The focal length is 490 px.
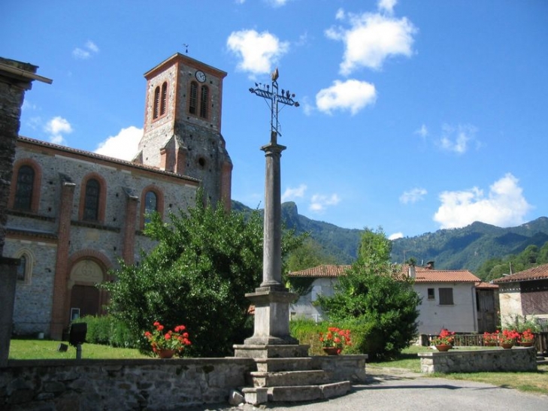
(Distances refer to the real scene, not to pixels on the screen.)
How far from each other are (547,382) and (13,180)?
25109 mm

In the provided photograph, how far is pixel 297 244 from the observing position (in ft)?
53.6

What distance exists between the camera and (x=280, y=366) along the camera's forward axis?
9.14 metres

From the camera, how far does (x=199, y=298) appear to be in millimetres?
13533

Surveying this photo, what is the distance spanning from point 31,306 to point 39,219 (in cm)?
466

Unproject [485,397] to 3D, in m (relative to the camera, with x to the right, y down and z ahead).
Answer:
(3.98, 3.62, 9.17)

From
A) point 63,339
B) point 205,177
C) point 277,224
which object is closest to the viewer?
point 277,224

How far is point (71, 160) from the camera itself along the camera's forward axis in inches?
1105

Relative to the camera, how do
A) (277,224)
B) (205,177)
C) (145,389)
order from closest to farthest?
(145,389) → (277,224) → (205,177)

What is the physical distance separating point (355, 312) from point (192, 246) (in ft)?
26.0

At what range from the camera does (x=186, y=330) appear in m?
13.5

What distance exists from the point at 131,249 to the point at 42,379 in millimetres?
22653

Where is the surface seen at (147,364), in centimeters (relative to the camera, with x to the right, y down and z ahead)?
(-205, 257, 791)

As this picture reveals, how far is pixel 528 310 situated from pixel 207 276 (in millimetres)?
24438

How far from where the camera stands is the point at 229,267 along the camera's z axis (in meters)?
14.6

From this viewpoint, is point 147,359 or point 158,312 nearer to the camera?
point 147,359

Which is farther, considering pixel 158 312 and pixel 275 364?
pixel 158 312

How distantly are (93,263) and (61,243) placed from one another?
2.52 m

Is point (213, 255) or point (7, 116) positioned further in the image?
point (213, 255)

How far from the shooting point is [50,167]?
27.1 meters

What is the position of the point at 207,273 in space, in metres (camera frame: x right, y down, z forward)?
(-1.97, 2.00, 14.38)

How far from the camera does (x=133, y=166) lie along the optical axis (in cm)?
3048

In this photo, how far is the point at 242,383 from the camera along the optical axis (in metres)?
9.02
